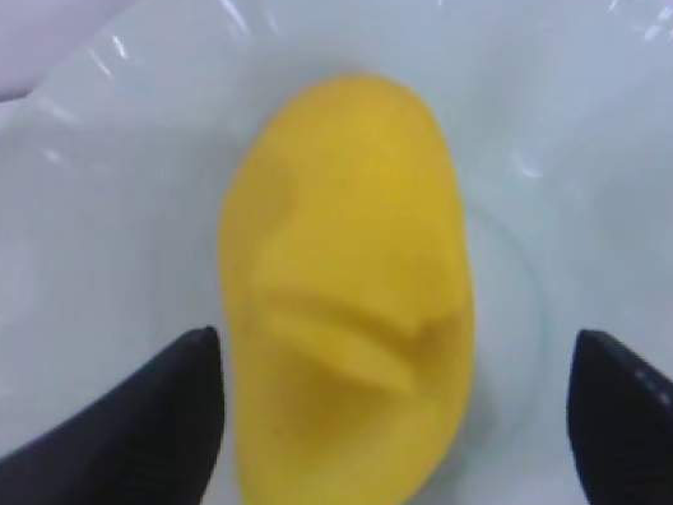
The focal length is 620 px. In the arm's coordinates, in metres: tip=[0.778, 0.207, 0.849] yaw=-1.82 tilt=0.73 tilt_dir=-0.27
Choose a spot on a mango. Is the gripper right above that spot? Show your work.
Mango: pixel (344, 268)
Spot straight below the gripper: (392, 395)
Gap right in the picture ≈ -0.011 m
Gap up in the picture ≈ 0.025 m
Picture right, in the arm's axes = (cos(yaw), sin(yaw)) = (cos(-1.82), sin(-1.82)) = (-0.247, -0.969)
Picture up, in the arm's axes = (-sin(yaw), cos(yaw)) = (0.969, -0.247)
Move = gap right * picture right + gap up * picture up = -0.011 * (-0.247, -0.969) + 0.025 * (0.969, -0.247) = (0.027, 0.004) m
New position = tip + move = (0.778, 0.207) + (0.027, 0.004) = (0.805, 0.211) m
Length of the move = sqrt(0.027^2 + 0.004^2) = 0.027 m
Lined up (within 0.02 m)? 0.027 >= 0.02, so no
